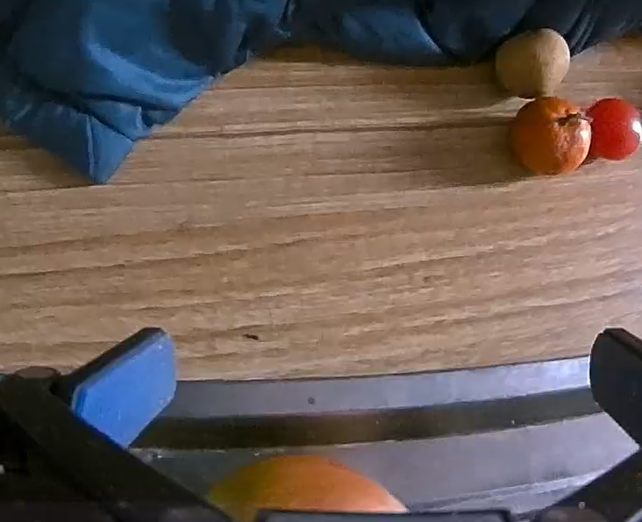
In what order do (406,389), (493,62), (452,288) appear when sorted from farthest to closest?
(493,62) → (452,288) → (406,389)

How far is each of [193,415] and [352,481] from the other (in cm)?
5.2

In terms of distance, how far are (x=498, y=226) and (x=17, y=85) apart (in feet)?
0.58

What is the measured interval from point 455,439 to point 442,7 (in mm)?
153

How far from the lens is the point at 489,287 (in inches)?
8.83

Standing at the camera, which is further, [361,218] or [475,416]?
[361,218]

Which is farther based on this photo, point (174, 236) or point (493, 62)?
point (493, 62)

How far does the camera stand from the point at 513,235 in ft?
0.76

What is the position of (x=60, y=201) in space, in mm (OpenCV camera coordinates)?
(-90, -18, 212)

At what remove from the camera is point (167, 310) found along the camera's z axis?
0.21 m

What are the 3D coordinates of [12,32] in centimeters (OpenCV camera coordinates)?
(-10.5, -7.2, 19.1)

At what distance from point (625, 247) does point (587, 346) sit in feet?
0.14

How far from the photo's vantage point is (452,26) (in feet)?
0.75

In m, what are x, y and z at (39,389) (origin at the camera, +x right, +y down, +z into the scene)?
(-0.042, 0.020, 0.091)

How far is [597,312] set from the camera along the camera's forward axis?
0.23m

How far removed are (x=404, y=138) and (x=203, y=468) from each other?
135mm

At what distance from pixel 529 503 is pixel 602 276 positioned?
0.09m

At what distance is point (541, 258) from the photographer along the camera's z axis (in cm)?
22.9

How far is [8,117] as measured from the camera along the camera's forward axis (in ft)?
0.67

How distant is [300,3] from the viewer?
0.20m

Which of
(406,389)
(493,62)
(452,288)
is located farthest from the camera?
(493,62)

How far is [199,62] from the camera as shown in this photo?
214 mm

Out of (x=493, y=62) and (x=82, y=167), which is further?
(x=493, y=62)
